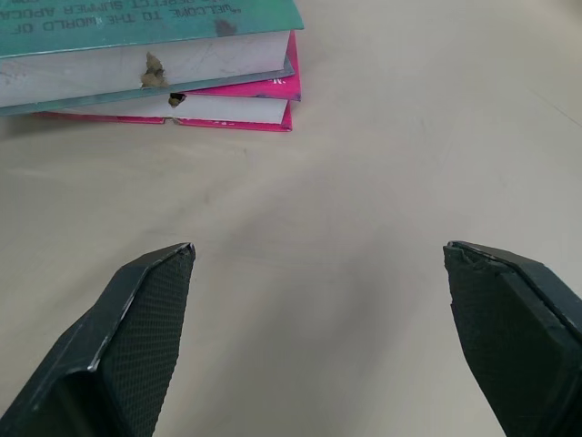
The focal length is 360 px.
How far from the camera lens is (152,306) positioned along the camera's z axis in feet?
0.238

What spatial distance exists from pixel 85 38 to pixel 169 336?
14.3cm

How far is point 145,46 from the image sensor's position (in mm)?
163

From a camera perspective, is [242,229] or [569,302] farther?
[242,229]

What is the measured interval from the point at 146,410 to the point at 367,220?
0.144 meters

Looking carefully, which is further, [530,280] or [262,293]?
[262,293]

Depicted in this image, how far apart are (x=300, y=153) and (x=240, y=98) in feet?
0.150

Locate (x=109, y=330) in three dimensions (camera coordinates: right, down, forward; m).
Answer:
(-0.030, 0.019, 0.060)

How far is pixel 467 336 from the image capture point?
0.283 ft

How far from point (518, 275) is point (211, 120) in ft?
0.590

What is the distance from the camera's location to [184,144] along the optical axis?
0.654 feet

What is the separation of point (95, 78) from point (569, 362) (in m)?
0.196

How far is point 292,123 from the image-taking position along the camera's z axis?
21.8cm

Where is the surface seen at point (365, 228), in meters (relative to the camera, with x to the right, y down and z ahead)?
(0.041, 0.005, 0.186)

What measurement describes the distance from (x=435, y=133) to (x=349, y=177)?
0.075 metres

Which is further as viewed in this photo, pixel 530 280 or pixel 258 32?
pixel 258 32

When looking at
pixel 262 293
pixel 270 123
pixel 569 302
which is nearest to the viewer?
pixel 569 302

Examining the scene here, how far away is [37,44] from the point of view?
0.489 ft

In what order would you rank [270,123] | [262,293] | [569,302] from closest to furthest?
1. [569,302]
2. [262,293]
3. [270,123]

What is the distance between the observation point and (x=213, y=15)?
0.176m

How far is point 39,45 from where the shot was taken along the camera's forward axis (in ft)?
0.489

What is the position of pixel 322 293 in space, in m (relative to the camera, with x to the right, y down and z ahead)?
(0.016, 0.034, 0.162)

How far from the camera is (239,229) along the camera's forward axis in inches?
6.95
